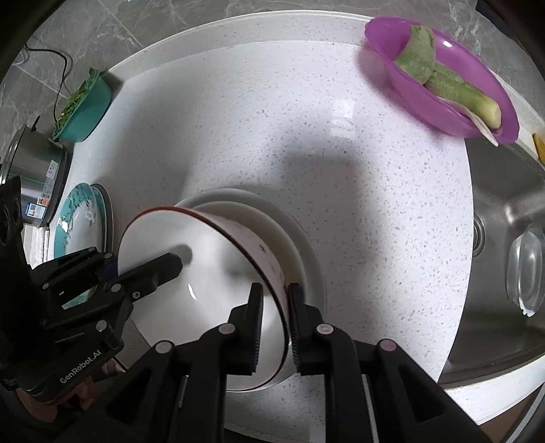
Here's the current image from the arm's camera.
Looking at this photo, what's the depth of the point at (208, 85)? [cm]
about 25.2 centimetres
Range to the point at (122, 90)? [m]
about 0.322 metres
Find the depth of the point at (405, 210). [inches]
about 7.1 inches
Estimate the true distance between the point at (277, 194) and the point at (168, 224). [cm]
about 11.1 centimetres
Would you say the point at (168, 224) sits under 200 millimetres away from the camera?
yes
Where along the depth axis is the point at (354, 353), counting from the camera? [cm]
about 6.2 centimetres
